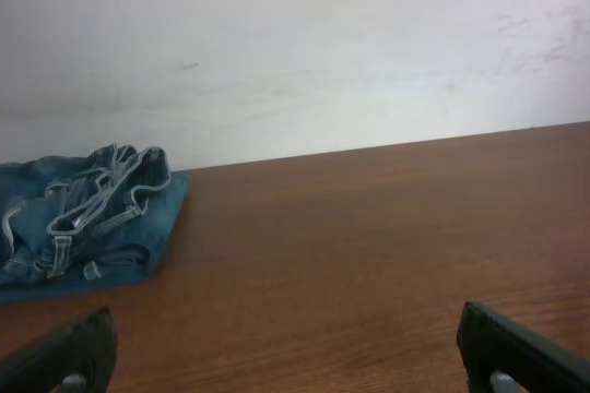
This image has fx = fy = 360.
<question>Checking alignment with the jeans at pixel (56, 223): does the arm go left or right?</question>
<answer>Left</answer>
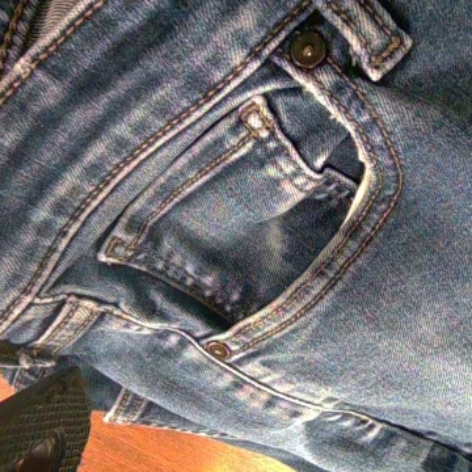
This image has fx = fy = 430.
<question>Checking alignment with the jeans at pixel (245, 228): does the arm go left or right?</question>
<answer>Left</answer>
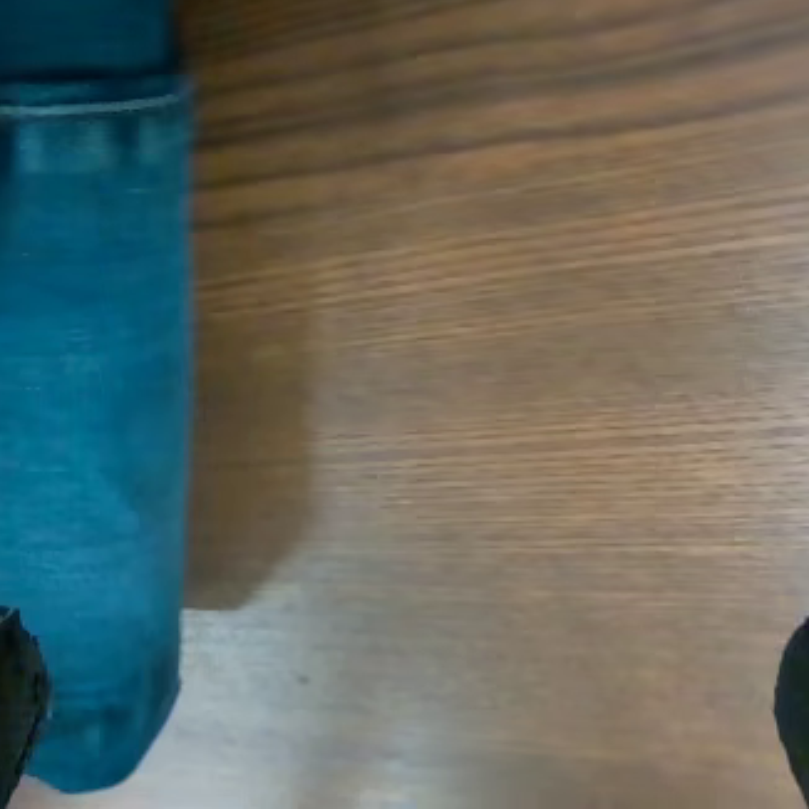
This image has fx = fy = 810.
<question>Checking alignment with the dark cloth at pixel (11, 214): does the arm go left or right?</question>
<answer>Left</answer>
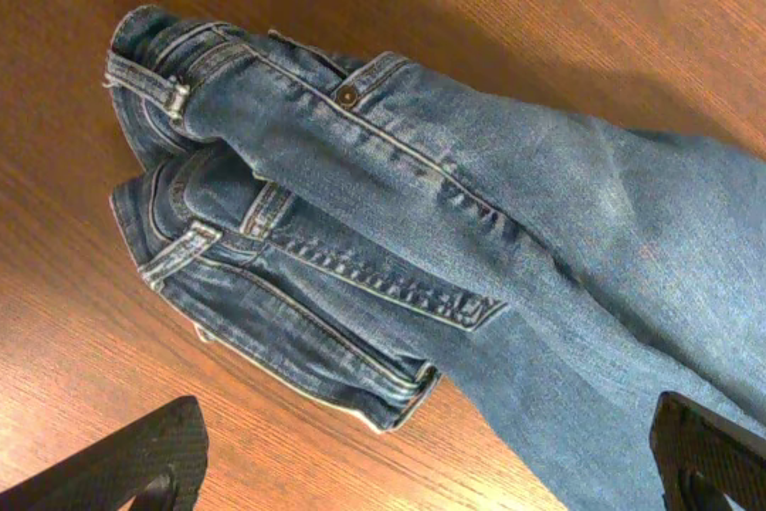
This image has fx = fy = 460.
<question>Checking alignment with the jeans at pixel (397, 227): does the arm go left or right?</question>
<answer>Left</answer>
